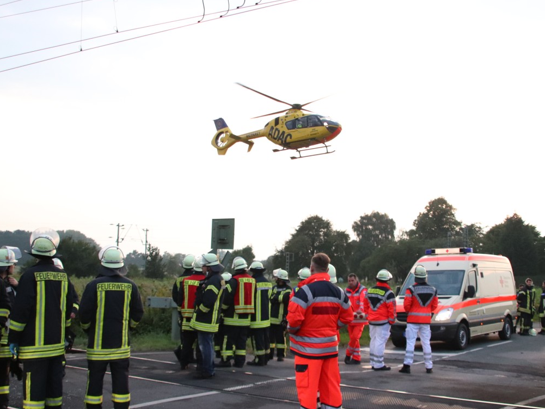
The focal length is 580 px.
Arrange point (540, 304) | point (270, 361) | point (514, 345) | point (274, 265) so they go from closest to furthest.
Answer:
point (270, 361) → point (514, 345) → point (540, 304) → point (274, 265)

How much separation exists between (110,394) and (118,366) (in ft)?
6.30

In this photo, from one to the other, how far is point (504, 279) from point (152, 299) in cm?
1071

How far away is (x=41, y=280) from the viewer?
253 inches

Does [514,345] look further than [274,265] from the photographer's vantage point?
No

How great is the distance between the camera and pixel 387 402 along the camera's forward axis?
26.1ft

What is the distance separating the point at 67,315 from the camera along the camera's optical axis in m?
6.79

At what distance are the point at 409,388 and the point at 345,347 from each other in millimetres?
6359

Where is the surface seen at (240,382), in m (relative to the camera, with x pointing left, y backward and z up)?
(0.51, -9.39, -2.87)

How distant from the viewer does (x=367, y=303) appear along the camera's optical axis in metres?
12.2

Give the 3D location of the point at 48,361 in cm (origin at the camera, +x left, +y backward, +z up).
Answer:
(242, -641, -170)

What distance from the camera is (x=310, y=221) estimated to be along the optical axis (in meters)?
78.8

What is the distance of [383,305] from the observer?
11.9 m

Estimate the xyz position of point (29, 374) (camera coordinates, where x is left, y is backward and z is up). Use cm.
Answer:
(256, -626, -180)

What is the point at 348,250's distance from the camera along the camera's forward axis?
77.2 metres

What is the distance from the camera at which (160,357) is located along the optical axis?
1247 centimetres

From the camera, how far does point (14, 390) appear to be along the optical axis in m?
8.68

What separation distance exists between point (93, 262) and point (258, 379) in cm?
4296

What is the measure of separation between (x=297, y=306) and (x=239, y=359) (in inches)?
206

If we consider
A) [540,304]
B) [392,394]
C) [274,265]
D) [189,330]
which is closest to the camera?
[392,394]

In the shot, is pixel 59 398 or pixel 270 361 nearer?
pixel 59 398

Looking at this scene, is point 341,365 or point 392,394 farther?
point 341,365

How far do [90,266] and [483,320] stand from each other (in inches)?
1567
